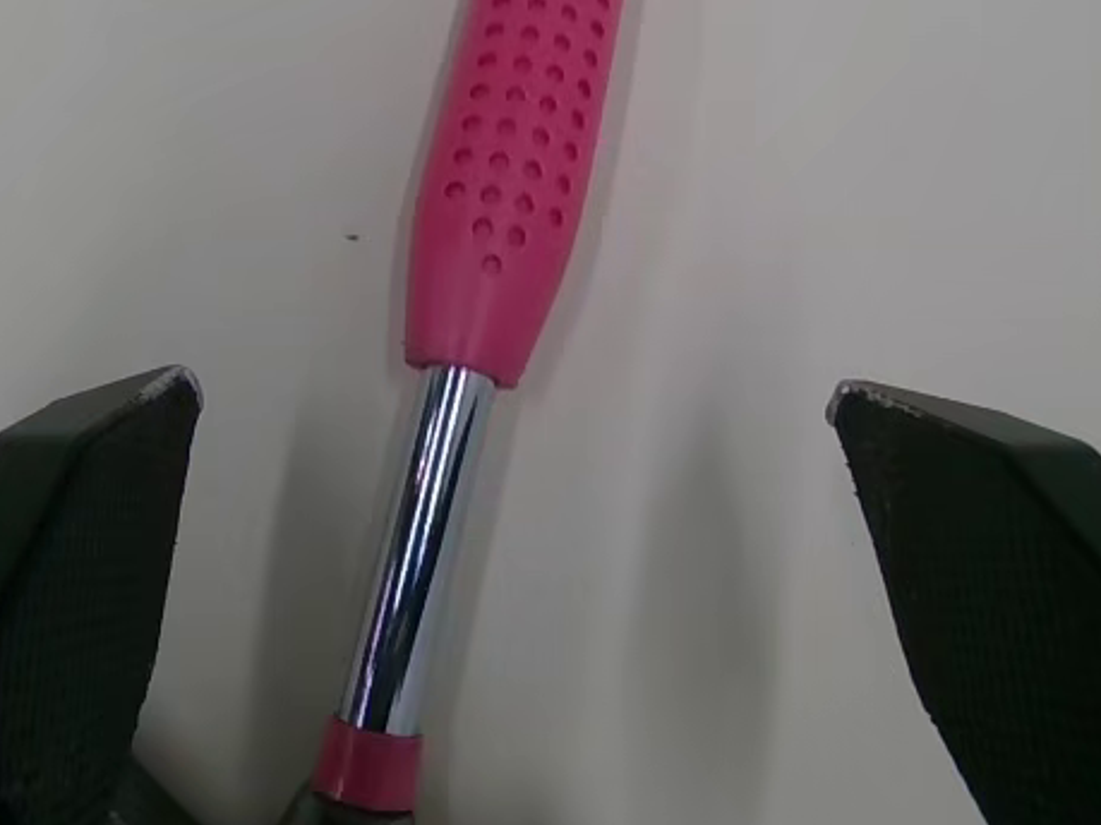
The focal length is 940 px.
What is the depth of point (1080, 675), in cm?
6.5
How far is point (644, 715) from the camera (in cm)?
12.1
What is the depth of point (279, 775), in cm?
11.6
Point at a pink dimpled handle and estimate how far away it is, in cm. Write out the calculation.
Pixel: (514, 137)
Edges: (458, 41), (608, 75)
Apparent span = √((608 − 458)² + (75 − 41)²) = 154 px
Real span ≈ 2.1 cm
Distance = focal length × real span ÷ apparent span = 940 × 2.1 ÷ 154 = 12.8 cm
